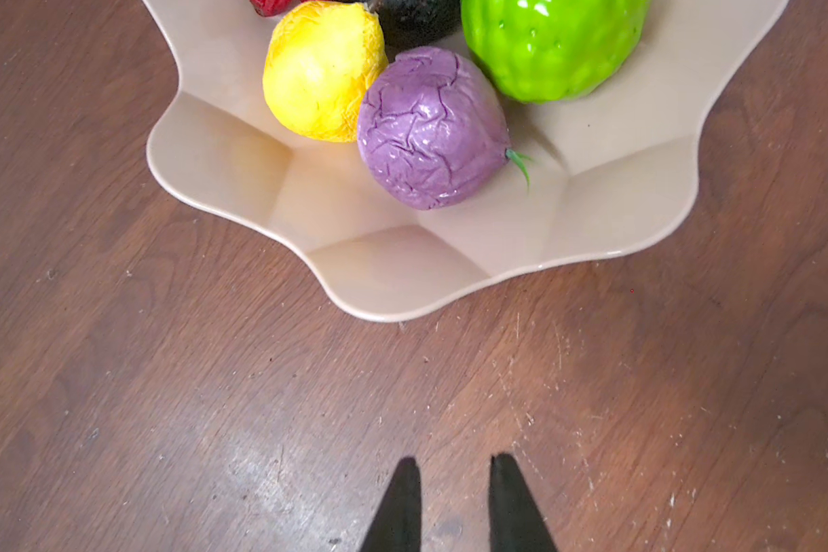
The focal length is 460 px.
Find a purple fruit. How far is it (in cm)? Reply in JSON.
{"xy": [429, 131], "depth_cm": 16.2}
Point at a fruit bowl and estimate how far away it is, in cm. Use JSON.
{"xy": [611, 148], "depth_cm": 18.6}
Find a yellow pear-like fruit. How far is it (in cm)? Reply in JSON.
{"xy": [326, 60], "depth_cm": 17.7}
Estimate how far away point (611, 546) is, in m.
0.189
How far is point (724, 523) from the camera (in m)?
0.186
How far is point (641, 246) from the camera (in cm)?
14.3
